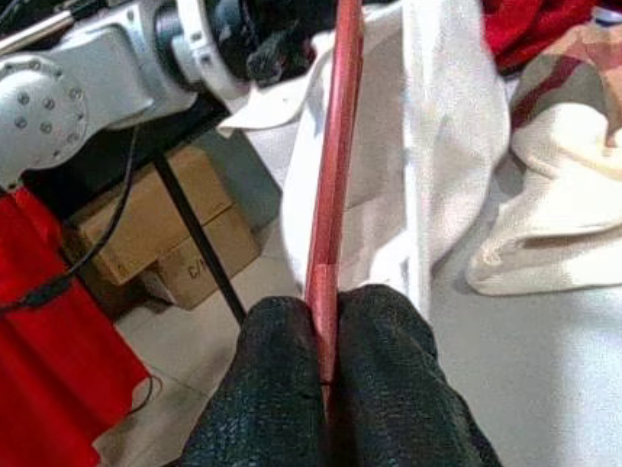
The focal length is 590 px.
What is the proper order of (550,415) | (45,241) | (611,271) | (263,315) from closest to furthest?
(263,315) → (550,415) → (611,271) → (45,241)

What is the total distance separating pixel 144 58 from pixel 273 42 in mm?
70

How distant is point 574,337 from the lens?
0.19 m

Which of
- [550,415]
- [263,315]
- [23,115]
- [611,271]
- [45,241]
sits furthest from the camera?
[45,241]

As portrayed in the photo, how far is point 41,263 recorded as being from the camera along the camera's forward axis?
0.96 m

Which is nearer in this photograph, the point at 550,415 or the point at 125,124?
the point at 550,415

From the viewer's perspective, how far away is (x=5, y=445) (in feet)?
2.97

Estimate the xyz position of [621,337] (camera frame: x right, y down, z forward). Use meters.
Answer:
(0.094, 0.032, 0.183)

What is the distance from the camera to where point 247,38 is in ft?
0.92

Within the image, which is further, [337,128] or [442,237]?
[442,237]

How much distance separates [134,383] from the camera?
3.655 ft

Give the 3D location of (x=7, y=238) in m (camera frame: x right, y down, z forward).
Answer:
(-0.489, 0.008, 0.911)

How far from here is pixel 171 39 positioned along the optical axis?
0.29m

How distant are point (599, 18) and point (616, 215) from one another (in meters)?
0.23

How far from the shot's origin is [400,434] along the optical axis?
62 millimetres

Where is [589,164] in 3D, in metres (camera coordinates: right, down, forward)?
(0.120, -0.029, 0.262)

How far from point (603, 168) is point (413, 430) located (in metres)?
0.23

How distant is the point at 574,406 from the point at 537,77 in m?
0.22

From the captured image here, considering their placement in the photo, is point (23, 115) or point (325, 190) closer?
point (325, 190)

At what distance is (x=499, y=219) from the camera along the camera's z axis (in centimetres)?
25.6

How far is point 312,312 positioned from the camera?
8.6cm

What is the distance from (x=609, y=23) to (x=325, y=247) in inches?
14.70
